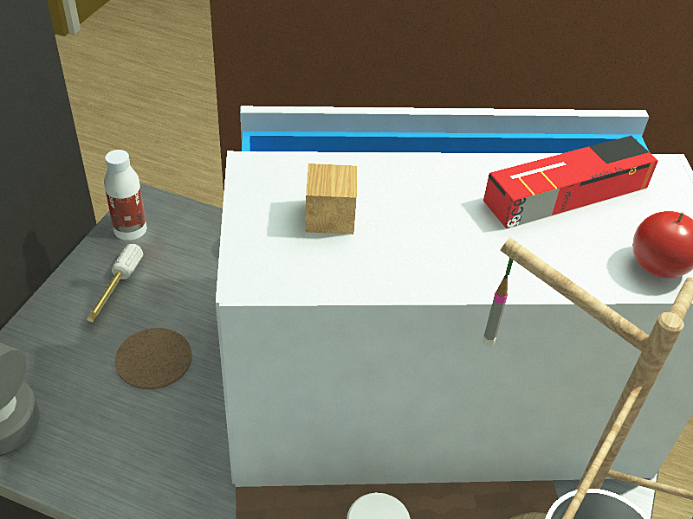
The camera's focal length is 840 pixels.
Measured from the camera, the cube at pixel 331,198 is 30 inches away.
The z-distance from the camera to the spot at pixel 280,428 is 34 inches.
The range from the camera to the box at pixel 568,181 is 31 inches.
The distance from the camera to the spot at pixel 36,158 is 47 inches.
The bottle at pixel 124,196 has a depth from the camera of 45 inches.
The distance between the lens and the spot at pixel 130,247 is 45 inches.
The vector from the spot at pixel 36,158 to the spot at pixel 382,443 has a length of 26 inches.
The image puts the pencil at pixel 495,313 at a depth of 27 inches.
